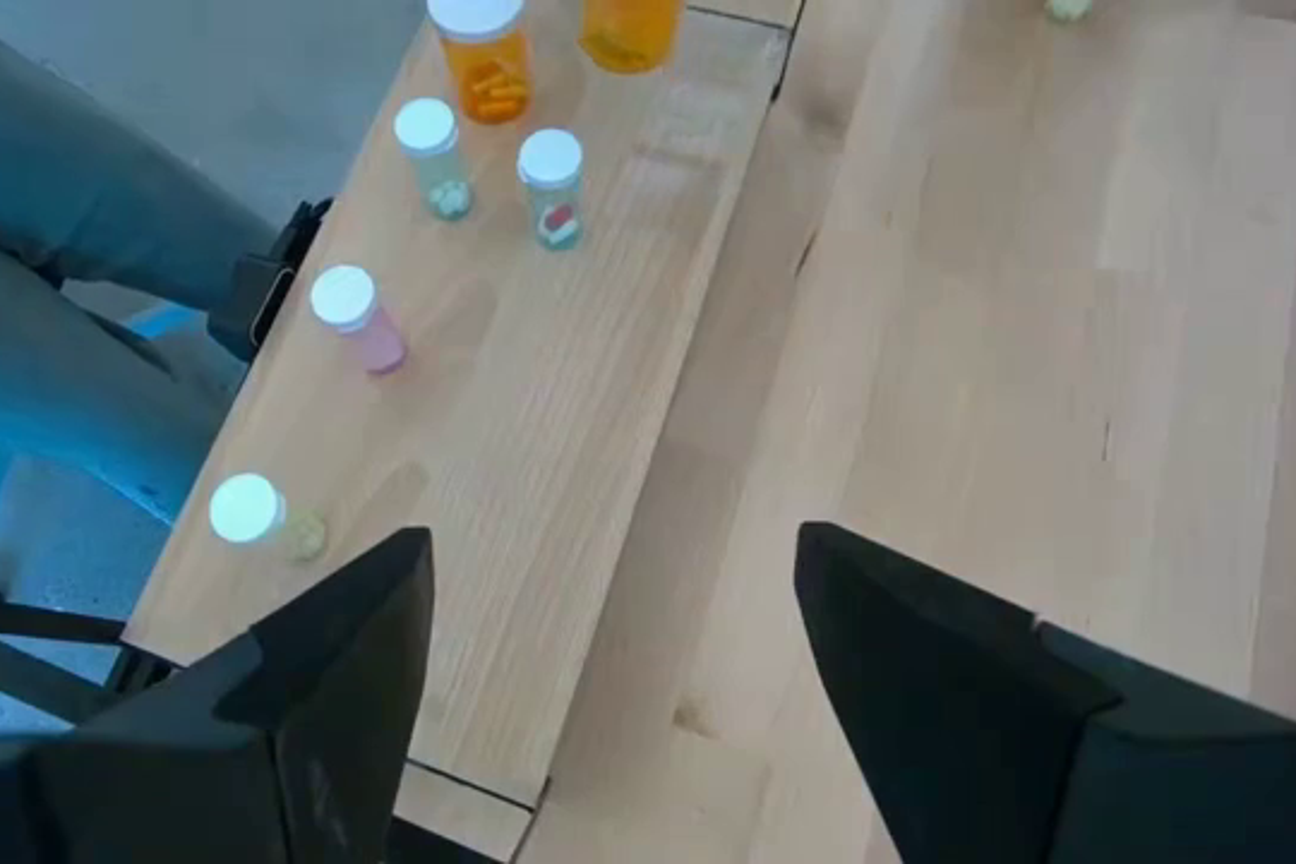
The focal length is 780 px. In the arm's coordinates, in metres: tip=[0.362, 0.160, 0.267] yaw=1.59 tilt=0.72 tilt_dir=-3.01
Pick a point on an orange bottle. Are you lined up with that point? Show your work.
Orange bottle: pixel (642, 49)
Where the gripper would land, going straight down: (637, 667)
Gap right in the picture ≈ 0.010 m
Gap up in the picture ≈ 0.233 m
Picture right, in the arm's axes = (cos(yaw), sin(yaw)) = (cos(1.59), sin(1.59)) = (-0.019, 1.000)
Picture up, in the arm's axes = (-sin(yaw), cos(yaw)) = (-1.000, -0.019)
Move = gap right · picture right + gap up · picture up = 0.010 · (-0.019, 1.000) + 0.233 · (-1.000, -0.019) = (-0.233, 0.006) m
Target = tip + move = (0.362, 0.160) + (-0.233, 0.006) = (0.129, 0.166) m
Distance to move = √((-0.233)² + 0.006²) = 0.233 m
Lined up (within 0.02 m)? 0.233 ≥ 0.02, so no
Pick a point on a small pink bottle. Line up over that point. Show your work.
Small pink bottle: pixel (344, 296)
Where the gripper would land, going straight down: (637, 667)
Gap right in the picture ≈ -0.113 m
Gap up in the picture ≈ 0.138 m
Picture right, in the arm's axes = (cos(yaw), sin(yaw)) = (cos(1.59), sin(1.59)) = (-0.019, 1.000)
Picture up, in the arm's axes = (-sin(yaw), cos(yaw)) = (-1.000, -0.019)
Move = gap right · picture right + gap up · picture up = -0.113 · (-0.019, 1.000) + 0.138 · (-1.000, -0.019) = (-0.136, -0.116) m
Target = tip + move = (0.362, 0.160) + (-0.136, -0.116) = (0.226, 0.044) m
Distance to move = √((-0.136)² + (-0.116)²) = 0.179 m
Lined up before moving (within 0.02 m)? 0.179 ≥ 0.02, so no
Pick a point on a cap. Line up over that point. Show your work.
Cap: pixel (550, 147)
Where the gripper would land, going straight down: (637, 667)
Gap right in the picture ≈ -0.029 m
Gap up in the picture ≈ 0.206 m
Picture right, in the arm's axes = (cos(yaw), sin(yaw)) = (cos(1.59), sin(1.59)) = (-0.019, 1.000)
Picture up, in the arm's axes = (-sin(yaw), cos(yaw)) = (-1.000, -0.019)
Move = gap right · picture right + gap up · picture up = -0.029 · (-0.019, 1.000) + 0.206 · (-1.000, -0.019) = (-0.205, -0.033) m
Target = tip + move = (0.362, 0.160) + (-0.205, -0.033) = (0.157, 0.127) m
Distance to move = √((-0.205)² + (-0.033)²) = 0.208 m
Lined up before moving (within 0.02 m)? 0.208 ≥ 0.02, so no
